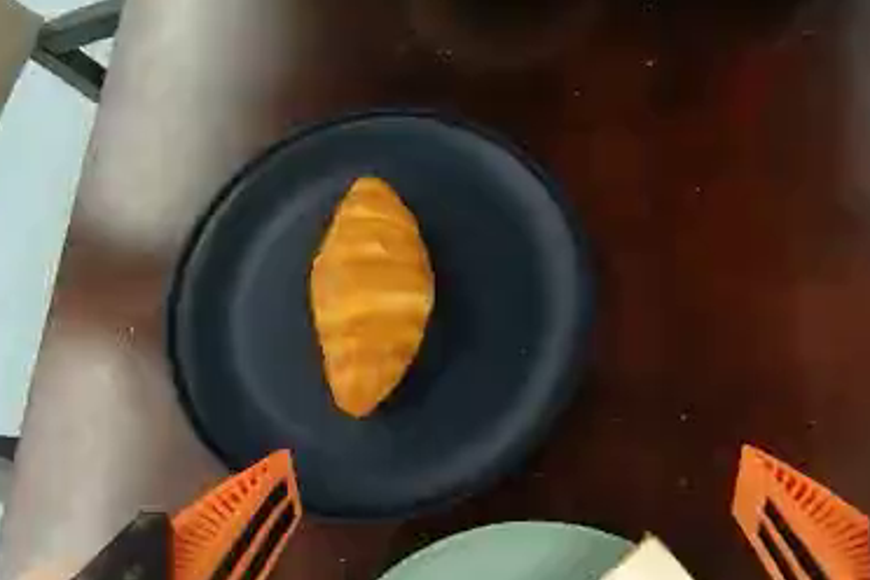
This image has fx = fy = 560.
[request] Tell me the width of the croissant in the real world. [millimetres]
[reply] ~68 millimeters
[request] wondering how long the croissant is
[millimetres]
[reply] ~137 millimeters
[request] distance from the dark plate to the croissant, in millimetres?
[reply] ~95 millimeters
